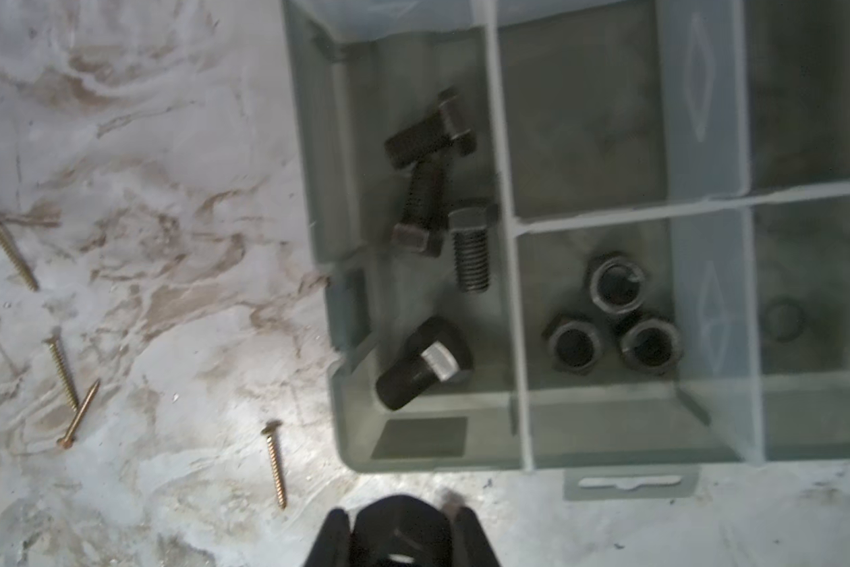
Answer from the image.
To focus on the black nut located at column 399, row 553 instead of the silver nut located at column 575, row 345, should a photographer set the lens nearer or farther?
nearer

If the silver nut located at column 575, row 345 stays put and the black nut located at column 399, row 553 is nudged so they separate, which way is the black nut located at column 399, row 553 nudged, right or left, as the camera sees it?
left

Which side edge of the image is the black nut located at column 399, row 553 not nearer to than the silver nut located at column 575, row 345, right or left?
right

